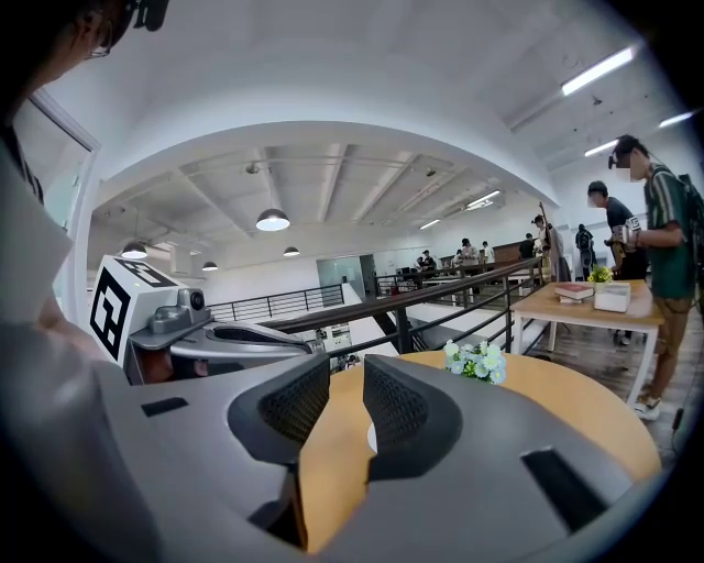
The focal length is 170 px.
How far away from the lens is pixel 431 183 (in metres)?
4.02

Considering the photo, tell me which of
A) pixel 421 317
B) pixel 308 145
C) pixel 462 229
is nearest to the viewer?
pixel 308 145

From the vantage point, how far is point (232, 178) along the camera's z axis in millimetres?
2713

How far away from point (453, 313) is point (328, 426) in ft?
3.56

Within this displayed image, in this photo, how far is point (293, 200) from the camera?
4.40m

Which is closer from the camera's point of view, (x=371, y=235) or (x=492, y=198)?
(x=492, y=198)

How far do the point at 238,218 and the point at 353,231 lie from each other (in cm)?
406.0

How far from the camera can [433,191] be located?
437.0 cm

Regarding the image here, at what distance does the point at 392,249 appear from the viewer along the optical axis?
6462 millimetres

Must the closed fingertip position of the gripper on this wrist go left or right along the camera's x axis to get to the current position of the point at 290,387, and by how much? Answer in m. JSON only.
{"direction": "left", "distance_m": 0.019}

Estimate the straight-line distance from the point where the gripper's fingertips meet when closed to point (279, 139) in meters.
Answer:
1.39

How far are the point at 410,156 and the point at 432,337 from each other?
4031 millimetres

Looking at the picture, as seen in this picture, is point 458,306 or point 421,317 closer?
point 458,306

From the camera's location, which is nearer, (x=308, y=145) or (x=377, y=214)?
(x=308, y=145)

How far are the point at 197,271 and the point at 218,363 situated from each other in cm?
760.1

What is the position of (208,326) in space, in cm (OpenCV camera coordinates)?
(-13.0, 4.5, 12.4)

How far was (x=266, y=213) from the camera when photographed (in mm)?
2221

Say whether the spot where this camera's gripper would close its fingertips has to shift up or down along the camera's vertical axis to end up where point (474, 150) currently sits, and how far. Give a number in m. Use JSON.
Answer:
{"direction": "up", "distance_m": 1.361}

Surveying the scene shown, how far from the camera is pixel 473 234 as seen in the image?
504.9 centimetres

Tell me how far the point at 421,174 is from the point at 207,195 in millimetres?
5073

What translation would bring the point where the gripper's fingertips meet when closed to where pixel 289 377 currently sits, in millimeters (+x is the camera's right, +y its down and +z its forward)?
(-20, -7, -40)

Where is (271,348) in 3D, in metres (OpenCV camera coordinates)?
(-0.059, 0.053, 0.112)

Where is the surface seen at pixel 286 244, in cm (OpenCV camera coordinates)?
(-233.4, -121.8, 590.4)

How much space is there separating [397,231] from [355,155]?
159.79 inches

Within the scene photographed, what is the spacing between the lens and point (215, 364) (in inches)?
3.34

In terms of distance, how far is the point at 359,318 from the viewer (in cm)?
88.1

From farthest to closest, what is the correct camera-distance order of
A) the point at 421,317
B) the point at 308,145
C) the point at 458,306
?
the point at 421,317 → the point at 458,306 → the point at 308,145
